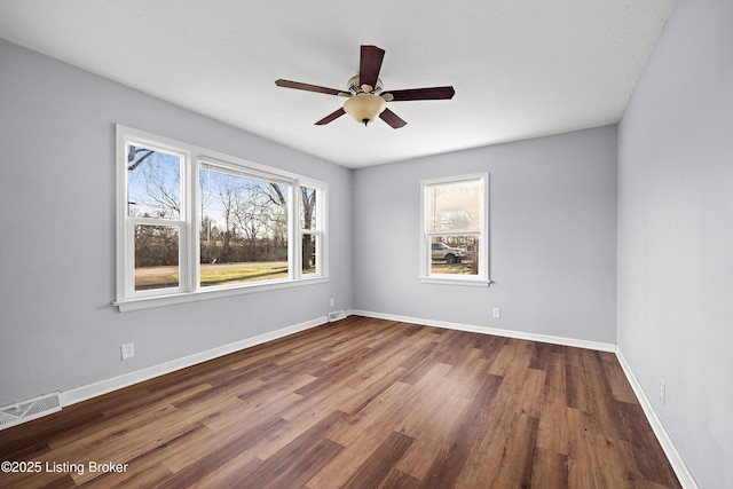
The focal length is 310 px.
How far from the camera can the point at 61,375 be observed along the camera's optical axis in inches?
91.7

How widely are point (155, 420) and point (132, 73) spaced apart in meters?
2.69

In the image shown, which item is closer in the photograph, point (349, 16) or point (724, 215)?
point (724, 215)

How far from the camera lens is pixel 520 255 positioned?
13.3 feet

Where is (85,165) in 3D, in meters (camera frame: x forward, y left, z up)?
(2.46, 2.26, 0.64)

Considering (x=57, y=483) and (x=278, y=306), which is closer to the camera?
(x=57, y=483)

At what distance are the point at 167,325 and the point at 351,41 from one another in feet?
9.73

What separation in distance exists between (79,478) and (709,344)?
314 cm

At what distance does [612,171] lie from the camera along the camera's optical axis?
139 inches

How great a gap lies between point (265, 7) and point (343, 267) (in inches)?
156

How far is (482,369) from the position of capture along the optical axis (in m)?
3.07

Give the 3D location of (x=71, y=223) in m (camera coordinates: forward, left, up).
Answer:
(2.39, 2.30, 0.16)

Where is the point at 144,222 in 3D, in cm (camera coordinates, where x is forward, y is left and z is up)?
(286, 207, 20)

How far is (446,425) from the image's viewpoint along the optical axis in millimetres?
2107

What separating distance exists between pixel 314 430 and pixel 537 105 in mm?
3501

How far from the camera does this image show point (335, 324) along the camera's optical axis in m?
4.81

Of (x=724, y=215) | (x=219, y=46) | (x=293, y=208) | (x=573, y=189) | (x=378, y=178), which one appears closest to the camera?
(x=724, y=215)

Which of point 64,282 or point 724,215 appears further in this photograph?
point 64,282

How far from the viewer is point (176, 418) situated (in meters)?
2.18

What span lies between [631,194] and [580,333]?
1800 millimetres

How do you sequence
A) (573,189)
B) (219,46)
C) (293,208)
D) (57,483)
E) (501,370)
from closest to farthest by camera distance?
1. (57,483)
2. (219,46)
3. (501,370)
4. (573,189)
5. (293,208)

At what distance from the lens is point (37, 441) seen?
192cm

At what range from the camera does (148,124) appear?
285 cm
